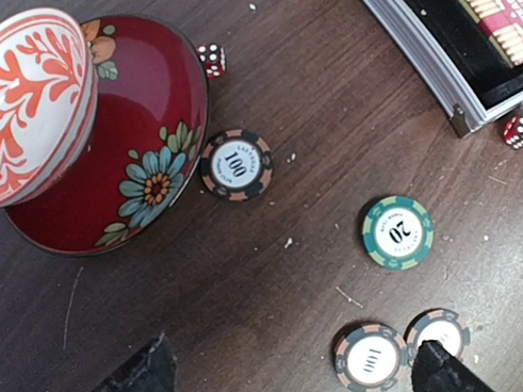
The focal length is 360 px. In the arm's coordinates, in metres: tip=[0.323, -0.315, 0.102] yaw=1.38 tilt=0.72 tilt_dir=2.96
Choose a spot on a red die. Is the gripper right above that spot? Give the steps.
Red die: pixel (520, 129)
Spot straight below the gripper: (293, 325)
Error right in the image ≈ 0.140 m
Error up in the image ≈ 0.107 m
Image right, in the arm's axes = (cos(yaw), sin(yaw)) = (cos(1.38), sin(1.38)) = (0.190, 0.982)
Image up, in the arm's axes = (-sin(yaw), cos(yaw)) = (-0.982, 0.190)
Move = error right × image right + error up × image up = 0.140 × (0.190, 0.982) + 0.107 × (-0.982, 0.190) = (-0.078, 0.158) m
New position = tip + move = (0.323, -0.315) + (-0.078, 0.158) = (0.245, -0.157) m
Length of the move = √((-0.078)² + 0.158²) = 0.176 m
Lined up (within 0.02 m)? 0.176 ≥ 0.02, so no
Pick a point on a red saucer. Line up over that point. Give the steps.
Red saucer: pixel (134, 168)
Spot straight below the gripper: (293, 325)
Error right in the image ≈ -0.091 m
Error up in the image ≈ 0.083 m
Image right, in the arm's axes = (cos(yaw), sin(yaw)) = (cos(1.38), sin(1.38)) = (0.190, 0.982)
Image up, in the arm's axes = (-sin(yaw), cos(yaw)) = (-0.982, 0.190)
Move = error right × image right + error up × image up = -0.091 × (0.190, 0.982) + 0.083 × (-0.982, 0.190) = (-0.099, -0.074) m
New position = tip + move = (0.323, -0.315) + (-0.099, -0.074) = (0.224, -0.389) m
Length of the move = √((-0.099)² + (-0.074)²) = 0.124 m
Lined up before the move (within 0.02 m)? 0.124 ≥ 0.02, so no
